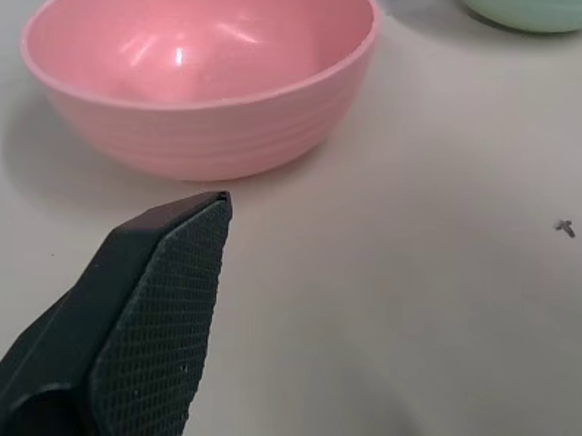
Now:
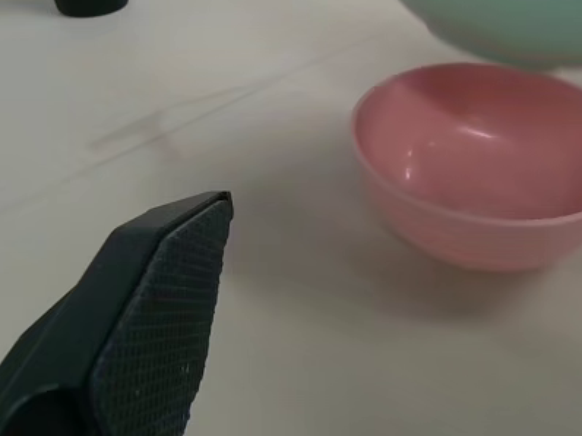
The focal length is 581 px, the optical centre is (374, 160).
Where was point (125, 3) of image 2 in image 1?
out of view
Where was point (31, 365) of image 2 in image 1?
on the gripper
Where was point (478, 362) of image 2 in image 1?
[515, 332]
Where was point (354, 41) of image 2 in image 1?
out of view
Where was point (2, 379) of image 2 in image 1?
on the gripper
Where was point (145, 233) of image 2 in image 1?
on the gripper
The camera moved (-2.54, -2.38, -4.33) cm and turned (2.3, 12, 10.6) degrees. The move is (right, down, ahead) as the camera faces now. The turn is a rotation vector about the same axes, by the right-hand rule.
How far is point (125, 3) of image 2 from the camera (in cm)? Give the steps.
Same point in image 1: out of view, so can't triangulate
Depth ≈ 52.5 cm
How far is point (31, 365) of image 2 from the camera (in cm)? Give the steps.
Same point in image 1: it moves with the camera, so can't triangulate
Depth ≈ 5.8 cm
